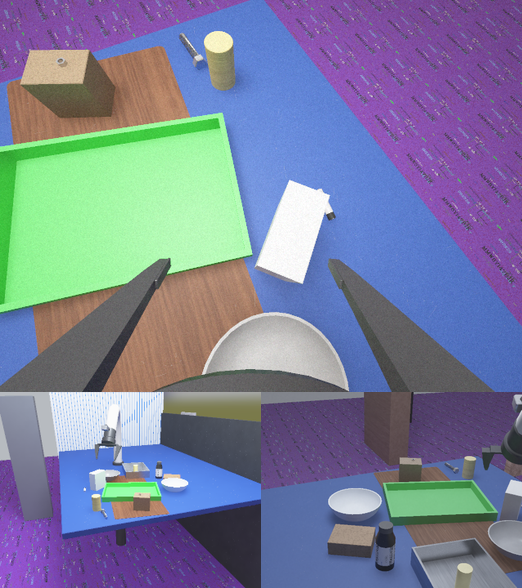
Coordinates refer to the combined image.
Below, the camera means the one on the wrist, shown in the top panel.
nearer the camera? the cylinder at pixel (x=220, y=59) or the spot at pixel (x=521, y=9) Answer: the cylinder at pixel (x=220, y=59)
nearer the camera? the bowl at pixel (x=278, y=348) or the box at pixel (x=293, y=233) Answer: the box
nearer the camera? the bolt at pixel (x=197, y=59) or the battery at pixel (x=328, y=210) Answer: the battery
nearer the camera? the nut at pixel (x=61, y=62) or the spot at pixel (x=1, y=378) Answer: the spot at pixel (x=1, y=378)
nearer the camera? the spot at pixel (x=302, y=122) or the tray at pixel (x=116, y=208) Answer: the tray at pixel (x=116, y=208)
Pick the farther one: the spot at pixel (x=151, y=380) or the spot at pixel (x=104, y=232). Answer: the spot at pixel (x=104, y=232)
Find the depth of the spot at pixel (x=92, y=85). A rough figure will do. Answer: 313 millimeters
